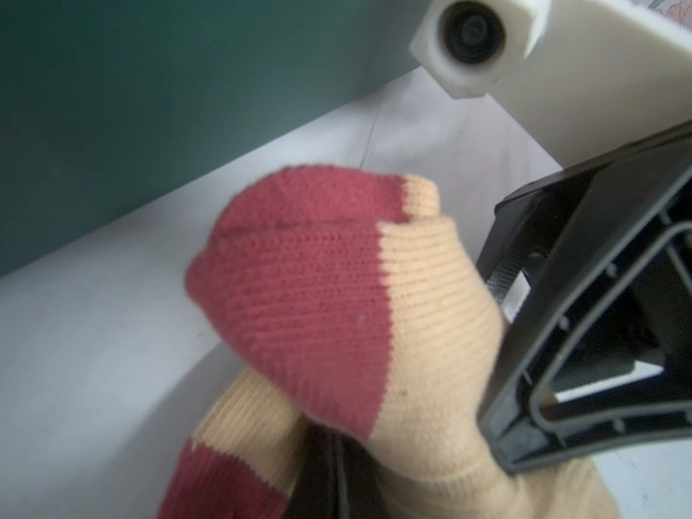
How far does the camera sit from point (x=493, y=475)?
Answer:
6.5 cm from the camera.
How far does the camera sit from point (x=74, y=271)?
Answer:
8.1 cm from the camera.
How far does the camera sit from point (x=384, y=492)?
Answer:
7.0 cm from the camera.
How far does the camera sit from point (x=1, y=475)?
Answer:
6.5 cm from the camera.
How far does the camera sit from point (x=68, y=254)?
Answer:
8.2 cm from the camera.
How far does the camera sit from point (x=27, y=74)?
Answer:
4.0 cm from the camera.
